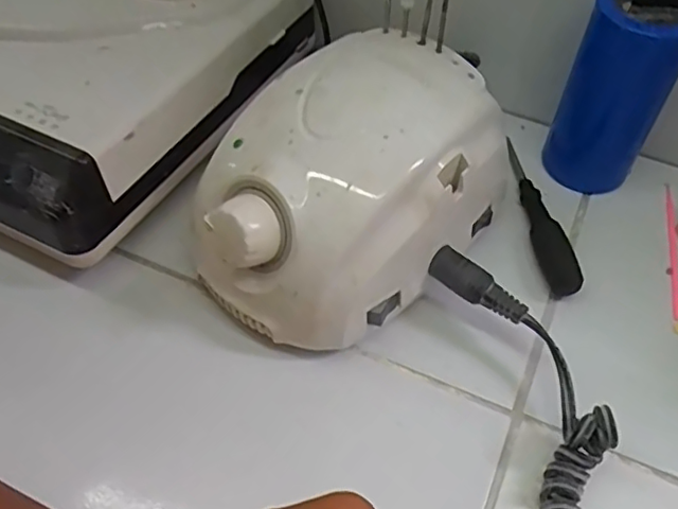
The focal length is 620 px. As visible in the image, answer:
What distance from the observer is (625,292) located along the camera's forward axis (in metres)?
0.305

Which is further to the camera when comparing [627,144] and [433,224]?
[627,144]

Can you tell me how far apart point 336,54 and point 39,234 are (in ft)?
0.498

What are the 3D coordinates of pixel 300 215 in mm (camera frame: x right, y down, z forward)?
(-15, -15, 244)

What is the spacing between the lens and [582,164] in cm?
33.8

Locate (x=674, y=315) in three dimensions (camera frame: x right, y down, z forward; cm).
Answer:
(16.4, 3.0, 29.4)

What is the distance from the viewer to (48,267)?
0.296 meters

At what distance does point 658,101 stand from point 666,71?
0.069ft

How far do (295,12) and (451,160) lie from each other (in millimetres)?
156

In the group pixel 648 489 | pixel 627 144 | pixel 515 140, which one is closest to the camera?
pixel 648 489

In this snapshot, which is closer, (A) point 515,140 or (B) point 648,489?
(B) point 648,489

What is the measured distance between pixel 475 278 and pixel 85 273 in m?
0.183

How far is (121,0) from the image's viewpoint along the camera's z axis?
308mm

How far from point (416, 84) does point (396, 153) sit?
1.58 inches

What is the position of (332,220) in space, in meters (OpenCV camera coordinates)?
(-0.003, -0.014, 0.245)

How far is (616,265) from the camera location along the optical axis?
0.315 m

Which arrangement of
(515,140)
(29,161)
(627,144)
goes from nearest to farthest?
(29,161) → (627,144) → (515,140)

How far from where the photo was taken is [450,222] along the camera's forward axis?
0.277m

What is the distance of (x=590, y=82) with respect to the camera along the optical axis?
307 mm

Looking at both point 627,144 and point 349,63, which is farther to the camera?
point 627,144

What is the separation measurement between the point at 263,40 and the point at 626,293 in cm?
23.2

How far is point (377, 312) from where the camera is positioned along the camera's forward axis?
0.270 meters

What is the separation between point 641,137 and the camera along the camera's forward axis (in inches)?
12.66
